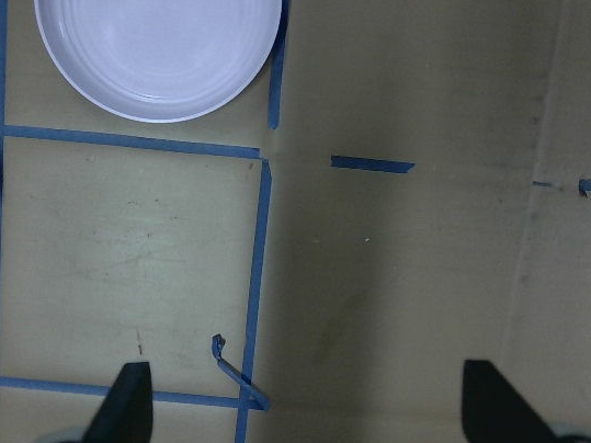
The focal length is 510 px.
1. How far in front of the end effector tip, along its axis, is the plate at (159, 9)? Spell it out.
Eleven inches
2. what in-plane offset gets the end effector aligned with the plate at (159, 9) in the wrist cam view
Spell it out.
Four inches to the left and seven inches up
